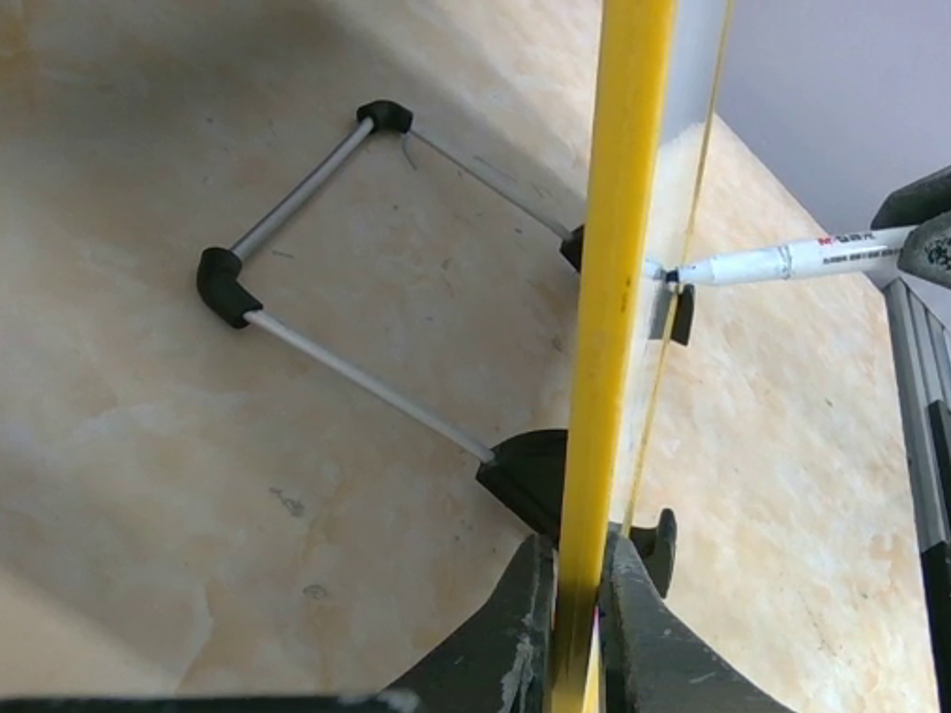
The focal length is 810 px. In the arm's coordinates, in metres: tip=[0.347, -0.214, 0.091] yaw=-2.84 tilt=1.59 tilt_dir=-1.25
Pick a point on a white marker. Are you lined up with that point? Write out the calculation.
White marker: pixel (863, 252)
Where the gripper would land if lowered vertically: (379, 707)
Error right in the image: about 0.061 m
Error up in the image: about 0.097 m
Image right, in the arm's axes = (cos(yaw), sin(yaw)) = (cos(-2.84), sin(-2.84)) = (-0.955, -0.297)
Image up, in the arm's axes = (-sin(yaw), cos(yaw)) = (0.297, -0.955)
Move = error right * image right + error up * image up = 0.061 * (-0.955, -0.297) + 0.097 * (0.297, -0.955) = (-0.029, -0.111) m
Target = tip + move = (0.347, -0.214) + (-0.029, -0.111) = (0.318, -0.325) m
Distance to move = sqrt((-0.029)^2 + (-0.111)^2) = 0.115 m
Lined up (within 0.02 m)? 0.115 >= 0.02, so no
